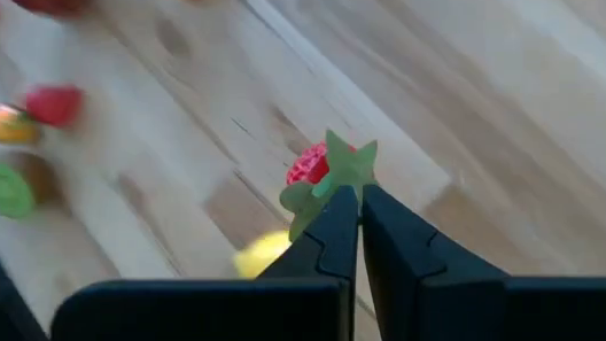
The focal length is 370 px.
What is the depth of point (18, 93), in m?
0.313
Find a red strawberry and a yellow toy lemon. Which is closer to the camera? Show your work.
Red strawberry: pixel (53, 101), depth: about 27.3 cm
Yellow toy lemon: pixel (255, 258), depth: about 20.7 cm
Compare the depths: 20.7 < 27.3
Closer: yellow toy lemon
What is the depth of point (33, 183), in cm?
27.0
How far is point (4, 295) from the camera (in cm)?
31.1
